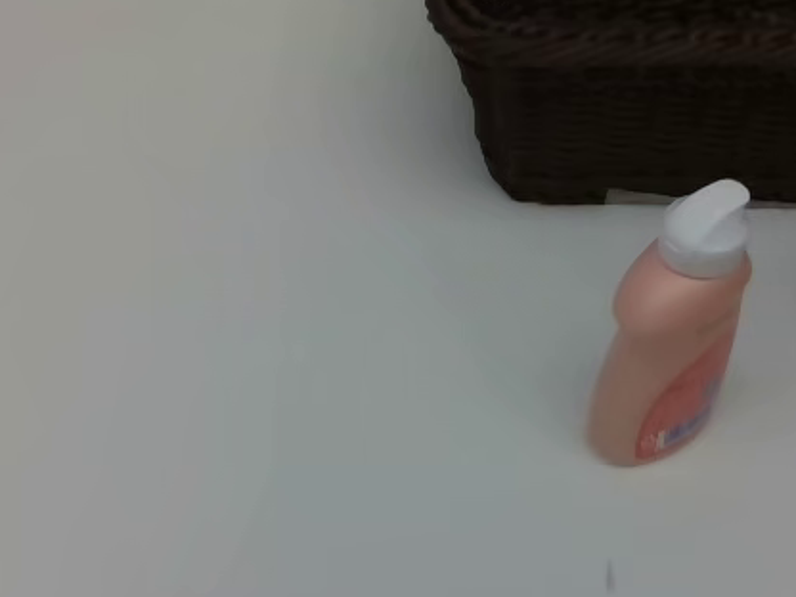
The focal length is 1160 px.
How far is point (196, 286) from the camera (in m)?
0.526
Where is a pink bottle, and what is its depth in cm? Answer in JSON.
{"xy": [670, 337], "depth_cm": 40.9}
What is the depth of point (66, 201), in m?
0.560
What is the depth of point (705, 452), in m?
0.471
